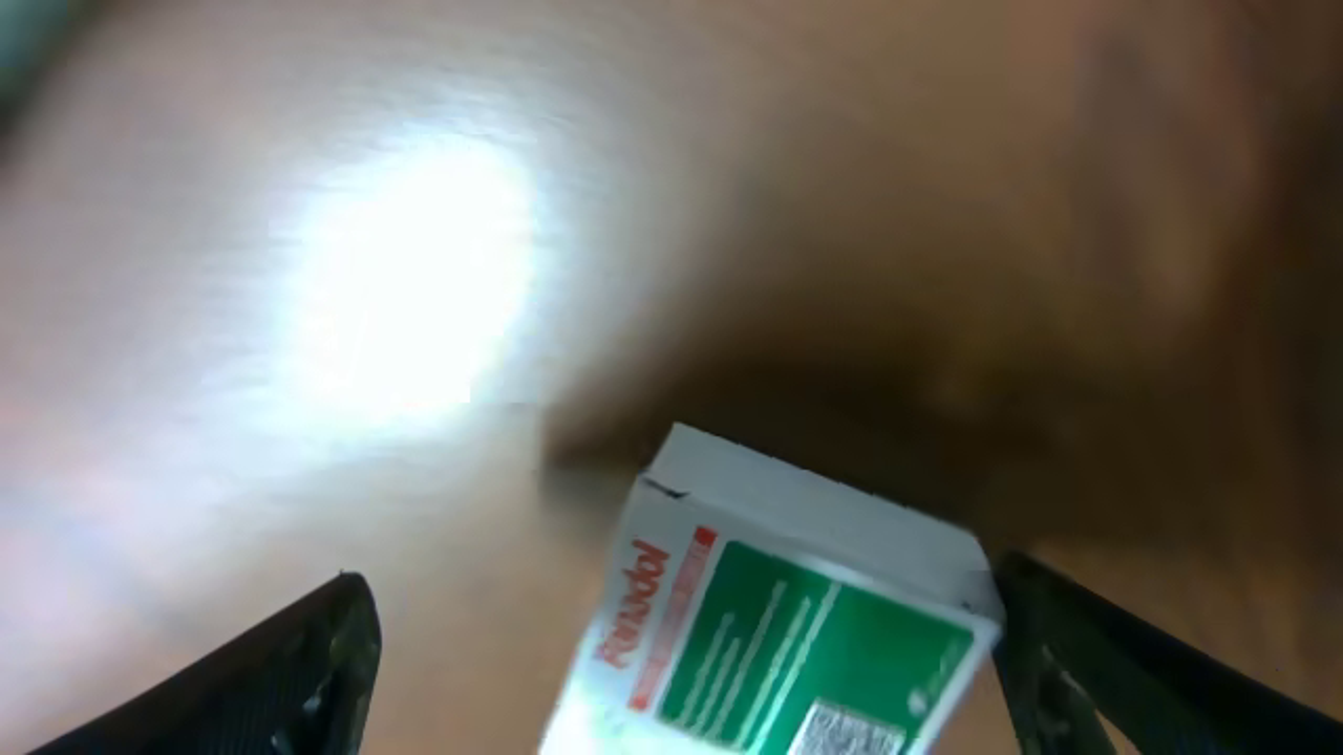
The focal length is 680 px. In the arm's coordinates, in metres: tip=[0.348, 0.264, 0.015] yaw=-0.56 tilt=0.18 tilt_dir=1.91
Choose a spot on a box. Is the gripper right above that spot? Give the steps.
Box: at (790, 638)
Where the gripper would land: (664, 624)
Offset right in the image ~ 0.016 m
Offset up in the image ~ 0.002 m
Image right, in the arm's axes = (cos(yaw), sin(yaw)) = (cos(-0.56), sin(-0.56)) = (0.847, -0.531)
Image up, in the arm's axes = (-sin(yaw), cos(yaw)) = (0.531, 0.847)
Move = offset right * image right + offset up * image up = 0.016 * (0.847, -0.531) + 0.002 * (0.531, 0.847) = (0.015, -0.007) m
Target = tip + move = (0.348, 0.264) + (0.015, -0.007) = (0.363, 0.257) m
Distance to move = sqrt(0.015**2 + (-0.007)**2) = 0.017 m
Lined up (within 0.02 m)? 0.017 < 0.02, so yes
